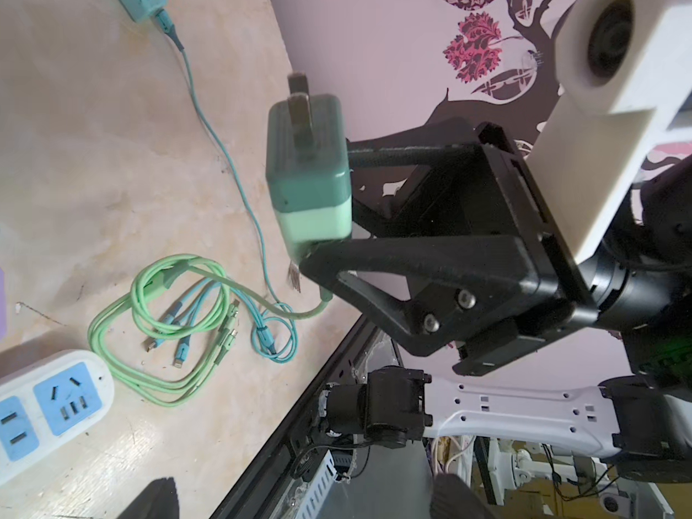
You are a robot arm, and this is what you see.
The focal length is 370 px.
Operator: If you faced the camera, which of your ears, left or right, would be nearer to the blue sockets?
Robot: Right.
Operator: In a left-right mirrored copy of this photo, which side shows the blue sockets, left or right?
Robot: Right.
